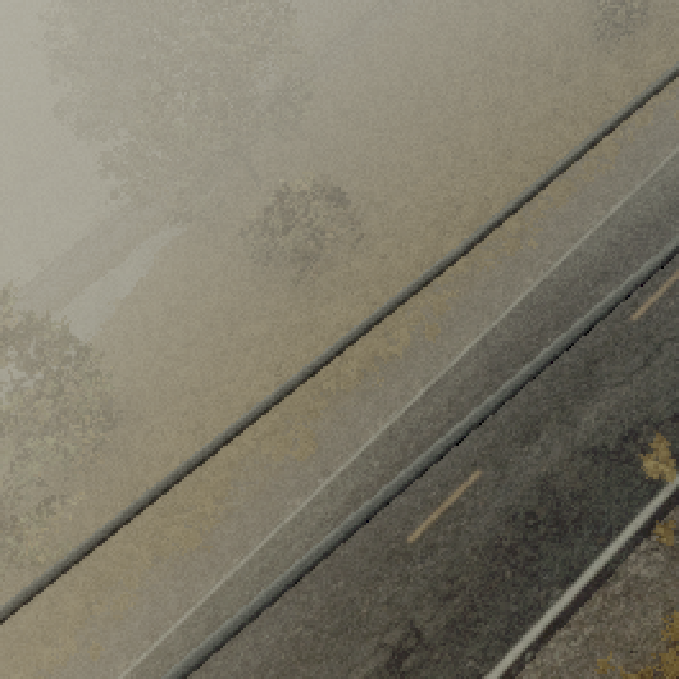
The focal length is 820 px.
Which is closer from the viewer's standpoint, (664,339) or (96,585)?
(664,339)

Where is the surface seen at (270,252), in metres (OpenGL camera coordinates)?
(-2.66, 3.32, -30.65)

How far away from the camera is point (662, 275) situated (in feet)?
66.3

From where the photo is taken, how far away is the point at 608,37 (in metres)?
31.7

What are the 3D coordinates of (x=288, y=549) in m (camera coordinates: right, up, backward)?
(-1.28, -5.04, -19.82)

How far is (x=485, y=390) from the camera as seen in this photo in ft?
67.0

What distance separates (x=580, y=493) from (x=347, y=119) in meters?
28.0

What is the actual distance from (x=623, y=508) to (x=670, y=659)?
3397mm

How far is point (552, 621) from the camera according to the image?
15.1 metres

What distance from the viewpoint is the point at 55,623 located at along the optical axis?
22503mm

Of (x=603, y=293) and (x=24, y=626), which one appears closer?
(x=603, y=293)

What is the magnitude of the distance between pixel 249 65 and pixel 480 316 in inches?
672

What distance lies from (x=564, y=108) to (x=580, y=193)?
562 centimetres

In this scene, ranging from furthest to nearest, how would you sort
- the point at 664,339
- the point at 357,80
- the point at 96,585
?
the point at 357,80 > the point at 96,585 > the point at 664,339

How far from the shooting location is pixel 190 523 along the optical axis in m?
22.7

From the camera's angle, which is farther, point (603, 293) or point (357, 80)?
point (357, 80)

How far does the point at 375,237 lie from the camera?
29.7 metres

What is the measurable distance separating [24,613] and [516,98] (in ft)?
82.1

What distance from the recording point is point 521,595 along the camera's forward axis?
51.6 feet

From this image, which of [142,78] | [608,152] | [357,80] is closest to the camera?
[608,152]
